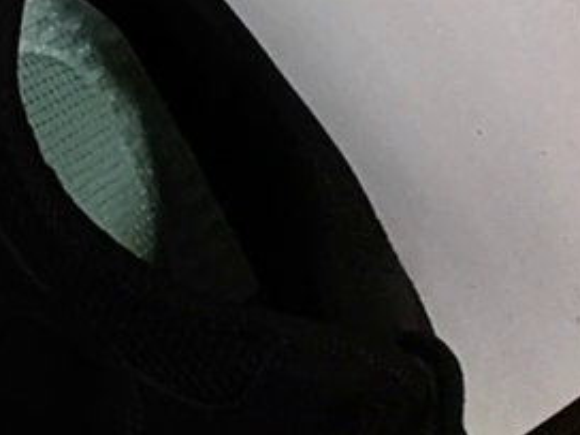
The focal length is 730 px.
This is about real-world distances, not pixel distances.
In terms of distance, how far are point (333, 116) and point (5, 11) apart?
0.176 metres

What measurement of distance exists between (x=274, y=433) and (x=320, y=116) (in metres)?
0.176

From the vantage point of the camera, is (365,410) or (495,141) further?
(495,141)

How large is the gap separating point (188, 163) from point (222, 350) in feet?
0.198

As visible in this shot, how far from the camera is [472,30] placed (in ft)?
1.100

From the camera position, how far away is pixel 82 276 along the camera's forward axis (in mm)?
101

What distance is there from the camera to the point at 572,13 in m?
0.401

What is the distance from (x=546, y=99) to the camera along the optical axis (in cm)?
34.7

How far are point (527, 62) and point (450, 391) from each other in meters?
0.284

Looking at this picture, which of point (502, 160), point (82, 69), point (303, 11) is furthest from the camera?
point (502, 160)

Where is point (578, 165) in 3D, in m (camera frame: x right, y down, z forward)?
(0.143, -0.022, 0.340)

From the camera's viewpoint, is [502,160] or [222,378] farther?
[502,160]

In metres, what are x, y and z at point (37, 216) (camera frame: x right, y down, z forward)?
(-0.037, 0.000, 0.101)

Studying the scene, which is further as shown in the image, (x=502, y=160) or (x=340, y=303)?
(x=502, y=160)

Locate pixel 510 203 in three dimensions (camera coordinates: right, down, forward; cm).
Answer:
(9.3, -0.4, 29.9)

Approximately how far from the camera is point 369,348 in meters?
0.100

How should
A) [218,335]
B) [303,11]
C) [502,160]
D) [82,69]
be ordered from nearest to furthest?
1. [218,335]
2. [82,69]
3. [303,11]
4. [502,160]

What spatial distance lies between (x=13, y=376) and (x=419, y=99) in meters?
0.222

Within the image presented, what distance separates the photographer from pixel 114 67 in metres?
0.153

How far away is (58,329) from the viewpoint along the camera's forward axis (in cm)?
10.3

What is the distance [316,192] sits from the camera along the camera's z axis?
0.418 feet

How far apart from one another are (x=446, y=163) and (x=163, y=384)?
0.209 metres

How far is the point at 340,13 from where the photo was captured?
290mm
